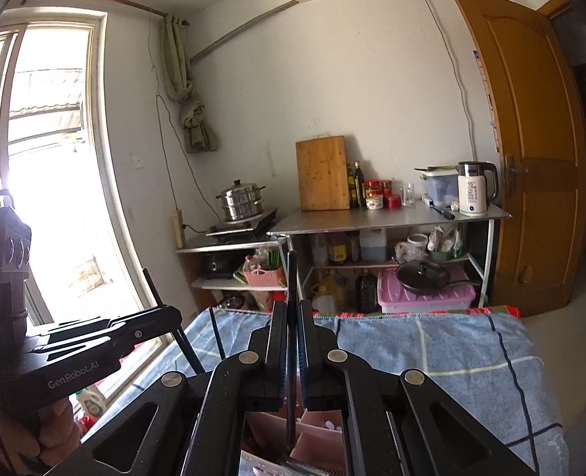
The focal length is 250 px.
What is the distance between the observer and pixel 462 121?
1.092 m

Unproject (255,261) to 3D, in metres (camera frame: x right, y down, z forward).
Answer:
(-0.206, 0.127, 1.336)

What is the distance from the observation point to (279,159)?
5.048 ft

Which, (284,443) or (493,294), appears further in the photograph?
(493,294)

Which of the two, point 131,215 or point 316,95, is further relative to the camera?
point 316,95

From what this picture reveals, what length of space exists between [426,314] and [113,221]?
1.420 meters

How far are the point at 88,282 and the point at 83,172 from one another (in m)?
2.013

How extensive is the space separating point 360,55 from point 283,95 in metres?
0.558

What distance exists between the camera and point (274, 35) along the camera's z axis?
4.069 ft

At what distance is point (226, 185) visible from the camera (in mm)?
1697

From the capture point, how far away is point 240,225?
129.3cm

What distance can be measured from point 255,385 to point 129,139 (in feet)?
4.844

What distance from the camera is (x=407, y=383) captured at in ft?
0.199

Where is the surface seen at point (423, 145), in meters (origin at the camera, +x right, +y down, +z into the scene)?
(0.761, -0.543, 1.228)

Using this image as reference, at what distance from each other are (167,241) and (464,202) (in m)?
1.585

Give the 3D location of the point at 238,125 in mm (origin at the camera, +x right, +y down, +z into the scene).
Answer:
(-368, -765, 1535)

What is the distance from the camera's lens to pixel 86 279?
2.773m

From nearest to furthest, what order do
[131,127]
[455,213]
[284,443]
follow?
[284,443] < [455,213] < [131,127]

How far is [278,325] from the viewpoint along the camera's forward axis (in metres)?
0.094

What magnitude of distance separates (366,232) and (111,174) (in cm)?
145.2

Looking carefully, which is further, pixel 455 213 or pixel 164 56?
pixel 164 56

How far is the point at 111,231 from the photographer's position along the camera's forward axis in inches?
42.87

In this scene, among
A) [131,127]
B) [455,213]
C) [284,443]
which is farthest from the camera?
[131,127]
